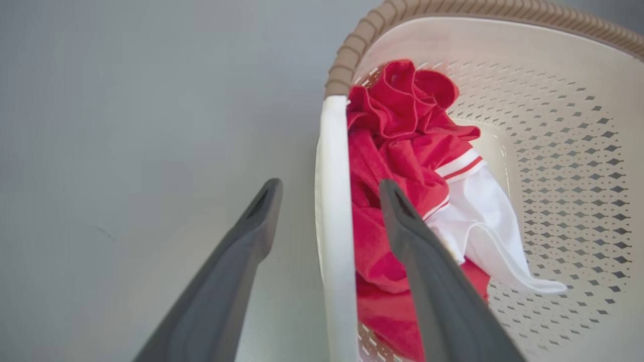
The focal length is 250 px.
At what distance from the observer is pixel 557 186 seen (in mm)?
222

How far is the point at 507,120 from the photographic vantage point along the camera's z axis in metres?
0.246

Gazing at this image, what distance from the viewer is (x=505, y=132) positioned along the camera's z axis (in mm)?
256

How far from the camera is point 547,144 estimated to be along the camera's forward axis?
227 mm

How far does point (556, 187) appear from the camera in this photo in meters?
0.223

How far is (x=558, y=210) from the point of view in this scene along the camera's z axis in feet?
0.721
